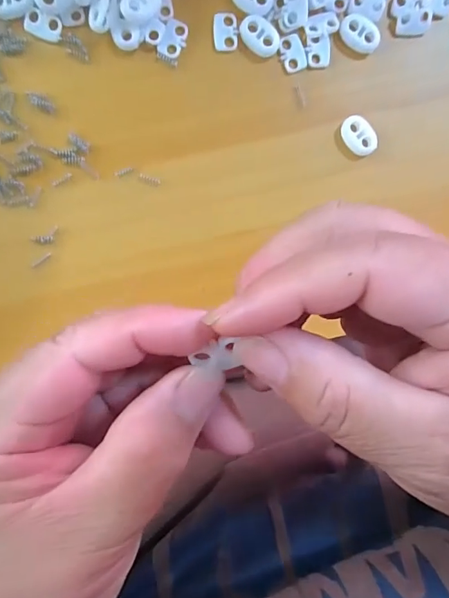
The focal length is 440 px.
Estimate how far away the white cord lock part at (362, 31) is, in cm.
23.3
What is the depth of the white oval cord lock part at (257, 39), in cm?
23.0
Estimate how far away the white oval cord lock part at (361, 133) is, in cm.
24.1
